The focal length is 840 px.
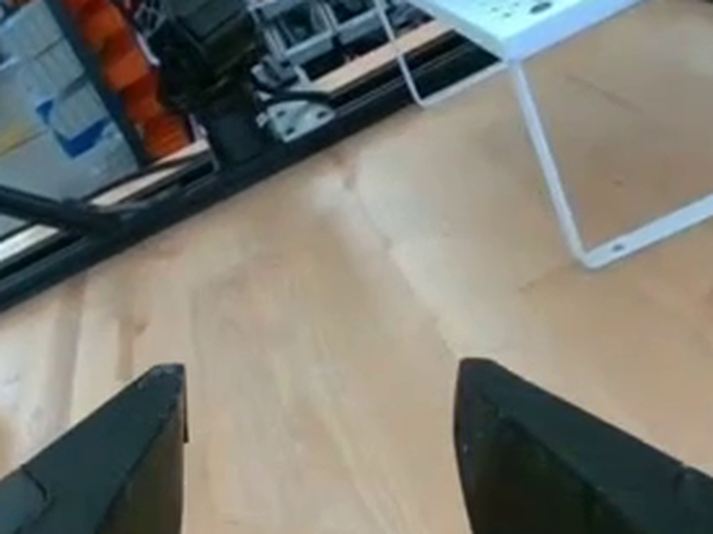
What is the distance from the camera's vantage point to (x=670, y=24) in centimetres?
66.0

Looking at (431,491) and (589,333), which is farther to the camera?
(589,333)

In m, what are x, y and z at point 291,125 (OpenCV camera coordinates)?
(-0.058, -0.123, 0.733)

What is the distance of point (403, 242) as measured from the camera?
0.55 meters

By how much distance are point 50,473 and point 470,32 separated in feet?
1.30

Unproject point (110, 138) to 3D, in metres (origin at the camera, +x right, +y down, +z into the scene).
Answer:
(-0.882, -0.459, 2.910)

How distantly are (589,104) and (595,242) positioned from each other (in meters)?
0.17

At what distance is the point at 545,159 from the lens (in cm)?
42.4

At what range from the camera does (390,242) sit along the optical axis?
559 mm

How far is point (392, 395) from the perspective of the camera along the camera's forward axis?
0.43m

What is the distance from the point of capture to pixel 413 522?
1.181 ft

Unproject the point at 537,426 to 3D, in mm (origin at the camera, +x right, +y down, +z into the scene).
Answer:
(18, 16, 87)

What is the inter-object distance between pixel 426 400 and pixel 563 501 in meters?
0.34

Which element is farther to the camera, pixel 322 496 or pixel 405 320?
pixel 405 320

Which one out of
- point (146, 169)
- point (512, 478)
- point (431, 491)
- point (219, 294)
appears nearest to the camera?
point (512, 478)

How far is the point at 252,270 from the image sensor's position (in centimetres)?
59.9

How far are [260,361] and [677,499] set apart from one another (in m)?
0.44

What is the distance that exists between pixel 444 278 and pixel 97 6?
2.36 meters

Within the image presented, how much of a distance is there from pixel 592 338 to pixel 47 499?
372 millimetres

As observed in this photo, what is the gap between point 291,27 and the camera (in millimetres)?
2402

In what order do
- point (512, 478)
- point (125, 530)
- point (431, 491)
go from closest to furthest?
point (125, 530) < point (512, 478) < point (431, 491)

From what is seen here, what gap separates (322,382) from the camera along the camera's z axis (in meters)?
0.46

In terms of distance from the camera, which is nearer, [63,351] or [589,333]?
[589,333]
